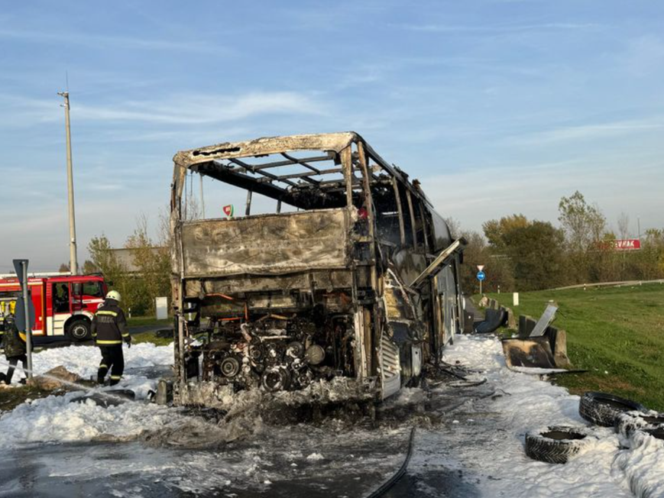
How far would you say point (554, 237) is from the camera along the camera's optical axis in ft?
197

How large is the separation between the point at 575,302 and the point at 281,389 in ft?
117

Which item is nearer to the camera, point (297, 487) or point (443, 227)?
point (297, 487)

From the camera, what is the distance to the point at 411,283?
10.1m

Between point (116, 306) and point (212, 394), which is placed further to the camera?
point (116, 306)

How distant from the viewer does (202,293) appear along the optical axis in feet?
28.6

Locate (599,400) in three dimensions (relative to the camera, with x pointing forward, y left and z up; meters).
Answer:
(7.75, -2.95, -1.67)

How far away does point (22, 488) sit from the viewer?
604cm

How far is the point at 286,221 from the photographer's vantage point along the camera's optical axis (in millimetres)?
8405

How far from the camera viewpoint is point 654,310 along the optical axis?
32.6 m

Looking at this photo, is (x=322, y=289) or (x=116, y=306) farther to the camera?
(x=116, y=306)

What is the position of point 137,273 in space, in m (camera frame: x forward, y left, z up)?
(35.54, 9.70, -1.24)

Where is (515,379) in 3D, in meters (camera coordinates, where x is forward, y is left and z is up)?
(11.23, -2.92, -2.08)

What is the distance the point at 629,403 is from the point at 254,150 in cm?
516

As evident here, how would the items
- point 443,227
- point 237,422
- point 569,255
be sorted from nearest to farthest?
1. point 237,422
2. point 443,227
3. point 569,255

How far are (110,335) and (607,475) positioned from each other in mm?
8012

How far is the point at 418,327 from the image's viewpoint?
965 cm

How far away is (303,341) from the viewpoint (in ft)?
28.4

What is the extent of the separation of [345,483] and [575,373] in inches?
272

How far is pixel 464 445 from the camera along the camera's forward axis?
7182 millimetres

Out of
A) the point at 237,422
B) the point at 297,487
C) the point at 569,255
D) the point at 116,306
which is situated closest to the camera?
the point at 297,487

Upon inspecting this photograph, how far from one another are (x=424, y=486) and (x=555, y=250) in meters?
56.5

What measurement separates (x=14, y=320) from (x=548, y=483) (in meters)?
9.60
